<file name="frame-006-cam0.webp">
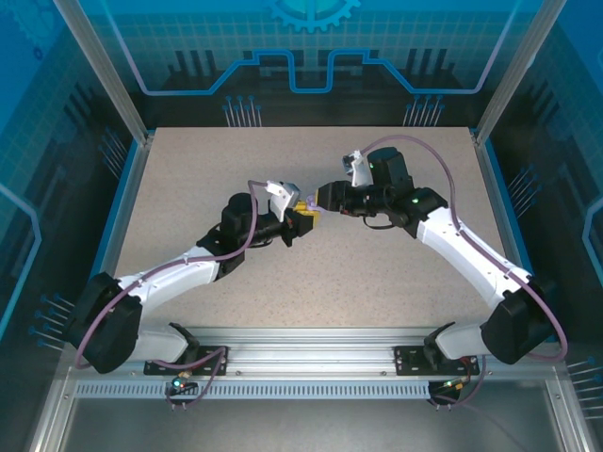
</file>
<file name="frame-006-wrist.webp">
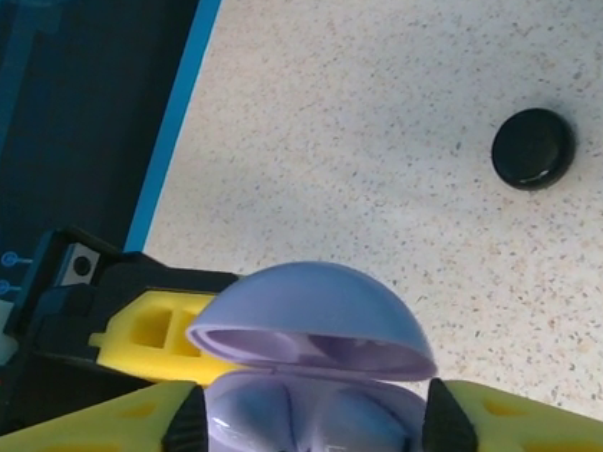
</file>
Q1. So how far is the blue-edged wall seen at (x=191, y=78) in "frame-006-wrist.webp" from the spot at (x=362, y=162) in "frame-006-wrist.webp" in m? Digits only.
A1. 0.336

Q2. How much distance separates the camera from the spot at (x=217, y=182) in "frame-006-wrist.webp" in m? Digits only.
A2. 0.599

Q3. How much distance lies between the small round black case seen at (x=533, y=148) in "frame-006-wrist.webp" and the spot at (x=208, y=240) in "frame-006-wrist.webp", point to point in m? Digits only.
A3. 0.362

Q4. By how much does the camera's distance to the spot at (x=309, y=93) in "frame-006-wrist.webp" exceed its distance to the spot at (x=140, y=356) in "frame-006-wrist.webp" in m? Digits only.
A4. 0.377

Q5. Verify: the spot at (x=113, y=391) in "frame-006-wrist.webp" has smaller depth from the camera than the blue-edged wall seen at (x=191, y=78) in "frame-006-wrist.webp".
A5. yes

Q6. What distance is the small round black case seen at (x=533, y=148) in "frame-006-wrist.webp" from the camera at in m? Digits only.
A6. 0.320

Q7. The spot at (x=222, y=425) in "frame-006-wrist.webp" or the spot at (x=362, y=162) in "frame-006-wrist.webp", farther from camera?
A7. spot at (x=362, y=162) in "frame-006-wrist.webp"

